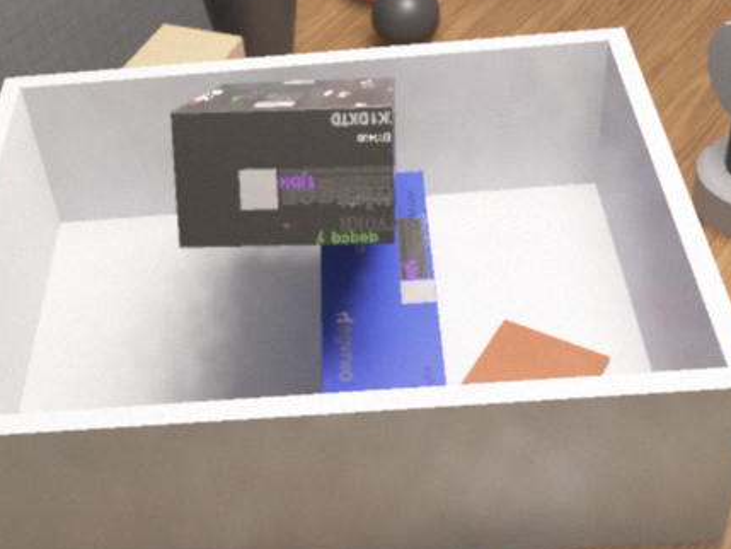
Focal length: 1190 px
Point (425, 510) lies at roughly 23.7 in from the camera.
Between the box at (287, 164) and the cup at (251, 9), the more distant from the lens is the cup.
The ball at (406, 14) lies at roughly 36.8 in from the camera.
From the viewpoint of this photo, point (213, 104) is 22.9 in away.
